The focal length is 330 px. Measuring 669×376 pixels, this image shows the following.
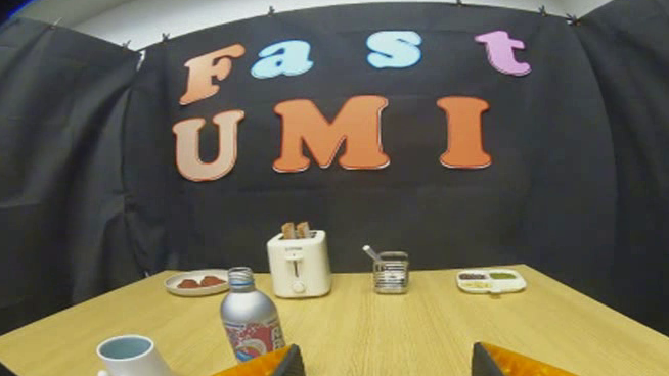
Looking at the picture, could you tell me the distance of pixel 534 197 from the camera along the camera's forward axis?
35.18 inches

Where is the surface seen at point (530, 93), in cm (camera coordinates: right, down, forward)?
(60.8, -37.7, 91.0)

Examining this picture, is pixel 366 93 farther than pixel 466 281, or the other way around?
pixel 366 93

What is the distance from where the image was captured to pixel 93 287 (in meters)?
0.891

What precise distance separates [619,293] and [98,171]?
6.160ft

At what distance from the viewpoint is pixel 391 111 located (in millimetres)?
994

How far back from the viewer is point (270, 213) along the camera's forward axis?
104.5 cm

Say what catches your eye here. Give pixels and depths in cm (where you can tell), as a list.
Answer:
- white plate [195,283]: 80.4 cm
- cup [135,363]: 27.0 cm
- bottle [251,316]
- toaster [300,264]: 72.4 cm
- tray [491,281]: 69.8 cm

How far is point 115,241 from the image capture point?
985 millimetres

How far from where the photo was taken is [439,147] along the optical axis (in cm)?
96.4

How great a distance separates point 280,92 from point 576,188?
1.004 meters

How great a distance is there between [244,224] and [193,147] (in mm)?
361

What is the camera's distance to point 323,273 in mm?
754

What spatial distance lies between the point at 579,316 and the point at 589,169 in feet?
2.045

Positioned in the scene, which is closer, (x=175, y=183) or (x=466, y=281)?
(x=466, y=281)

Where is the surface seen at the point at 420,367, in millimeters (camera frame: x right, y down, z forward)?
(117, 289, 397)

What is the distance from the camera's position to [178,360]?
415 mm
